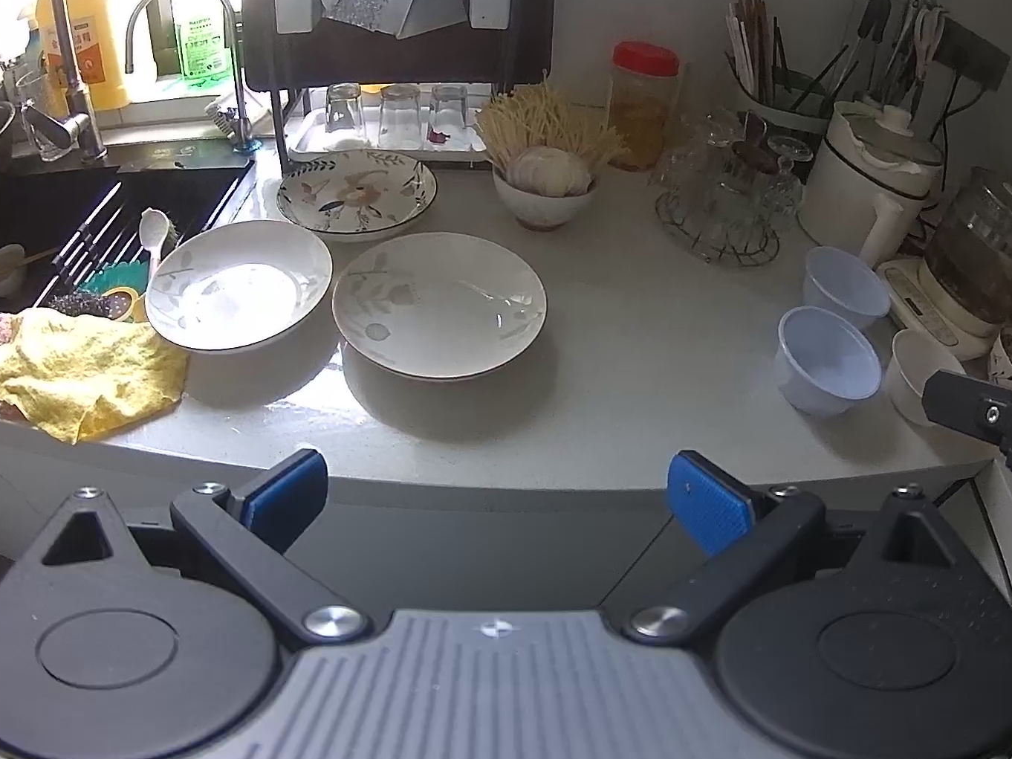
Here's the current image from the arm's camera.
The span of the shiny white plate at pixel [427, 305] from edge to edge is 18.5 centimeters.
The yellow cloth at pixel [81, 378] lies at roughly 40.4 centimeters from the camera.
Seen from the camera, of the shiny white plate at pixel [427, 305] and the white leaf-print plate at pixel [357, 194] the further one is the white leaf-print plate.
